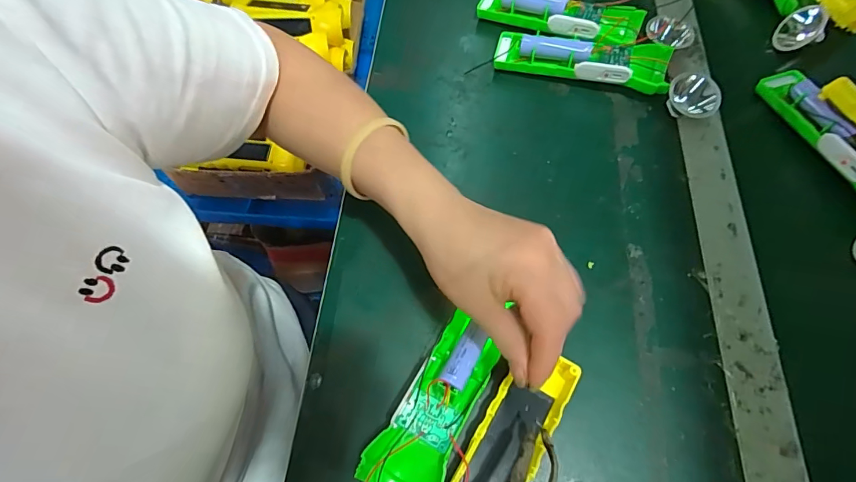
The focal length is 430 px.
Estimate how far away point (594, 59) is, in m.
0.40
